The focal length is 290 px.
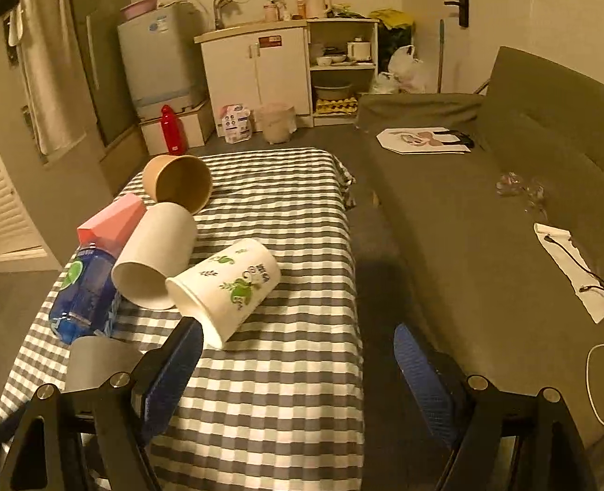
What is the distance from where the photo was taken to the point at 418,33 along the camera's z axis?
153.9 centimetres

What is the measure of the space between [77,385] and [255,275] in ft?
0.55

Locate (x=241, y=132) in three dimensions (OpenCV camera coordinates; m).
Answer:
(-0.416, -0.780, 1.860)

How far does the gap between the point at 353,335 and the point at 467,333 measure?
32.4 centimetres

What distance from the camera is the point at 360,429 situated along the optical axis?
0.18 m

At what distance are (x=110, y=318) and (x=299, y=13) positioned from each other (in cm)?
219.6

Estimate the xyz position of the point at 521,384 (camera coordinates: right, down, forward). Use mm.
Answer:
(366, 233, 336)

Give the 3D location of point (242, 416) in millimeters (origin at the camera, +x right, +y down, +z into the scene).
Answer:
(-44, 127, 186)

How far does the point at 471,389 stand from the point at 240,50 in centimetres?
206.7

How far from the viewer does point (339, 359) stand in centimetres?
21.8

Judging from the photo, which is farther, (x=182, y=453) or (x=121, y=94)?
(x=121, y=94)

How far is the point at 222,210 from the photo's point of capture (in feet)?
1.26

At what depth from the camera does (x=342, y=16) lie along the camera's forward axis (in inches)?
61.88

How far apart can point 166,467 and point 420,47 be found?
91.33 inches

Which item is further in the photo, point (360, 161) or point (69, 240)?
point (360, 161)

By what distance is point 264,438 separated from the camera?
173mm

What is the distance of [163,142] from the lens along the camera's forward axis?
1859 millimetres

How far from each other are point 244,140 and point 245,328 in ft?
6.13

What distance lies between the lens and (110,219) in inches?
12.04

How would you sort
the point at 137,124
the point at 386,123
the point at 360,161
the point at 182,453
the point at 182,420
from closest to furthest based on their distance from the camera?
the point at 182,453
the point at 182,420
the point at 386,123
the point at 360,161
the point at 137,124

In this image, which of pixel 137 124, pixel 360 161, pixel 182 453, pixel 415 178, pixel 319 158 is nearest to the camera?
pixel 182 453

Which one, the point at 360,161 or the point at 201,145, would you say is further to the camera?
the point at 201,145

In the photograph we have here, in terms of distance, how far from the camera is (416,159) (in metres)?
0.87
